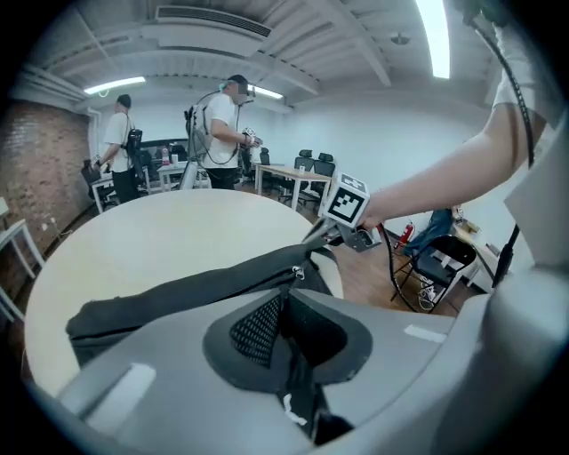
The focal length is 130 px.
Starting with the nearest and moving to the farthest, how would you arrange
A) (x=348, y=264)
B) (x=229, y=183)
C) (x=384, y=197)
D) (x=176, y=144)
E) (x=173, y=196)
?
(x=384, y=197) < (x=173, y=196) < (x=229, y=183) < (x=348, y=264) < (x=176, y=144)

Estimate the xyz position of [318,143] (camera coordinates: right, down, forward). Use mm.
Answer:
(871, -2016, 2998)

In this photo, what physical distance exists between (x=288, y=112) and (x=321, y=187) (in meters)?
2.833

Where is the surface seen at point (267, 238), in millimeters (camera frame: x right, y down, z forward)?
(-48, 42, 381)

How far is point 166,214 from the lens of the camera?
413 millimetres

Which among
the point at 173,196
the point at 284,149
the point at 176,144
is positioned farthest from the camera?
the point at 284,149

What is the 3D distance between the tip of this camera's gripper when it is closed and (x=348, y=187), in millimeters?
179

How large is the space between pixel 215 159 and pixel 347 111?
2930 millimetres

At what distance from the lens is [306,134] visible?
3.211 m

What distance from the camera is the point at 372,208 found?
8.46 inches

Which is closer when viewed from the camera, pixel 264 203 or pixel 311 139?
pixel 264 203

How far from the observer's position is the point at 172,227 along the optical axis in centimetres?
35.2

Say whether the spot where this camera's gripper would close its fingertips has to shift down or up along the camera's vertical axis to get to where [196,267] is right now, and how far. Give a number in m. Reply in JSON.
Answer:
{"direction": "down", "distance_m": 0.040}

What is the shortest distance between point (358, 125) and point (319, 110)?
1.174m

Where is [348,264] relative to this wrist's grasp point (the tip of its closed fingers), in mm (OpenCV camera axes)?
(762, 427, 1346)

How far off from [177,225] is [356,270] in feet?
5.378

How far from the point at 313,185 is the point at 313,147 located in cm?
123.0

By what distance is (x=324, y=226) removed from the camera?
0.272 m

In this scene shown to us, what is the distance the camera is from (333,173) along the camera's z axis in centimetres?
291.4

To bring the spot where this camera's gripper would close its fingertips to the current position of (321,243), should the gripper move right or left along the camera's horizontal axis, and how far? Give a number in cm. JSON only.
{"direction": "right", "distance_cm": 7.6}

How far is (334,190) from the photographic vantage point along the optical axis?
21.6cm

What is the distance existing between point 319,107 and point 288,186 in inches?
87.47

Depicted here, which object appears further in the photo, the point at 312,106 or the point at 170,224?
the point at 312,106

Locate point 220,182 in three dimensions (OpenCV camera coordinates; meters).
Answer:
(-0.539, -0.350, 1.042)

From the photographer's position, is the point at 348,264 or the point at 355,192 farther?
the point at 348,264

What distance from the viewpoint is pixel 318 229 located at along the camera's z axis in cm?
29.7

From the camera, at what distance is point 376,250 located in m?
1.757
